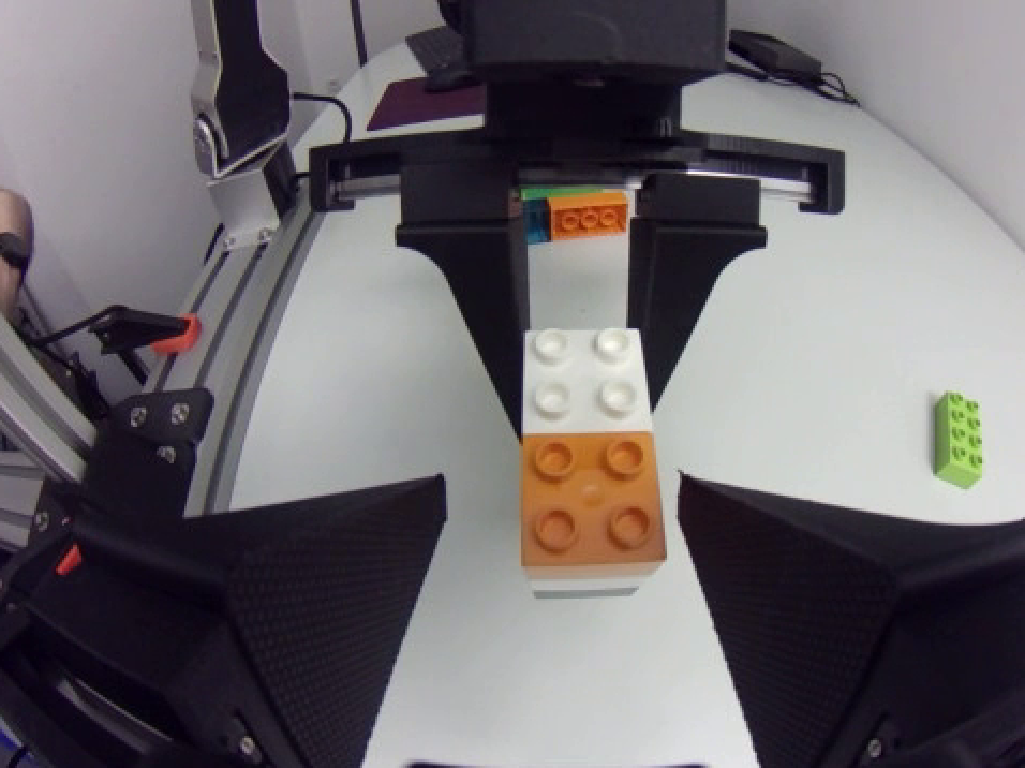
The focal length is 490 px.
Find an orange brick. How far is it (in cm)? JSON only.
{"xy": [590, 473], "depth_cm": 10.8}
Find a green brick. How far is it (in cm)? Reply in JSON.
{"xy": [957, 410], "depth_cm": 25.0}
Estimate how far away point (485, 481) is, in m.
0.249
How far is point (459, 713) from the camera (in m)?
0.170
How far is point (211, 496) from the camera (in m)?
0.212
